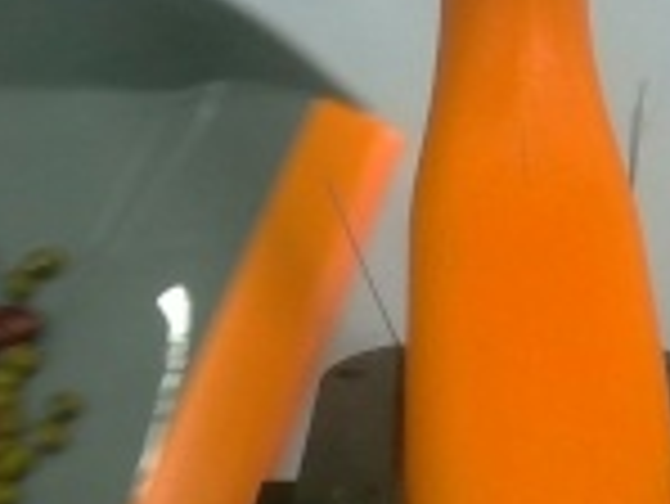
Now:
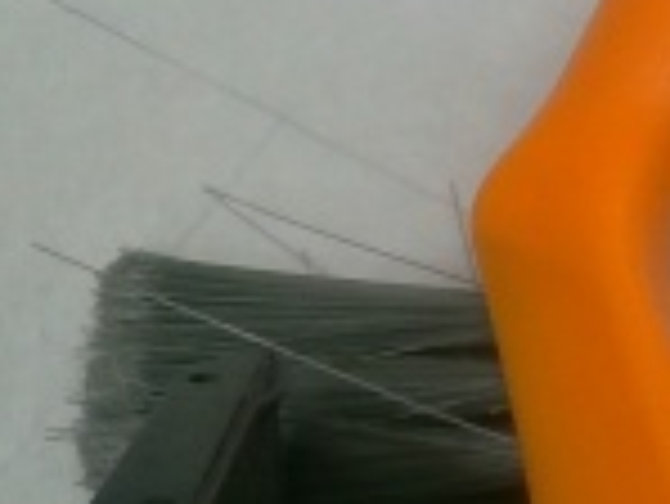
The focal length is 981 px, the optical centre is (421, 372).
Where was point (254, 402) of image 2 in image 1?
on the gripper
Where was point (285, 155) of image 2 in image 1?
out of view
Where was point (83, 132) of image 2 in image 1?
out of view
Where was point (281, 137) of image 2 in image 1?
out of view
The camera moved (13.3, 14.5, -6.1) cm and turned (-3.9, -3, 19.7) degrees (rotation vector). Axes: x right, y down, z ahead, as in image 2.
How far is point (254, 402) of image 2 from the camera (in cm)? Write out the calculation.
Same point in image 1: it moves with the camera, so can't triangulate
Depth ≈ 9.1 cm
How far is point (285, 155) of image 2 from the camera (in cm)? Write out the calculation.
Same point in image 1: out of view, so can't triangulate
Depth ≈ 14.6 cm
